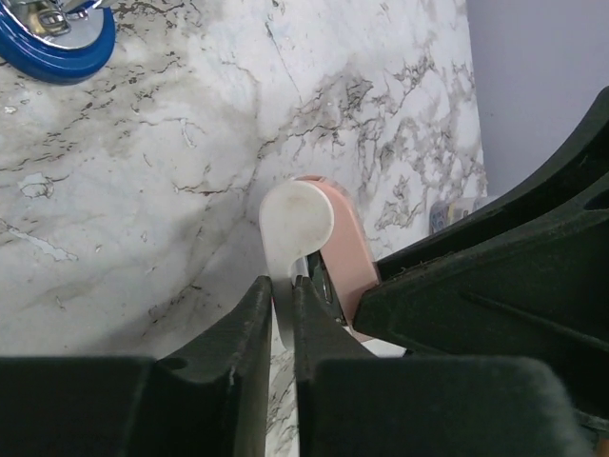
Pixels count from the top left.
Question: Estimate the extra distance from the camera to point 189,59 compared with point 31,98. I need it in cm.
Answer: It's 4.6 centimetres deeper.

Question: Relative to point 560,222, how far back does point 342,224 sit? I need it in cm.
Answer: Looks like 2.7 centimetres.

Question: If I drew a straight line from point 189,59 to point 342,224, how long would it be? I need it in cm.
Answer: Looks like 9.0 centimetres.

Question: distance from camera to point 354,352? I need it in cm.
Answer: Around 7.9 centimetres.

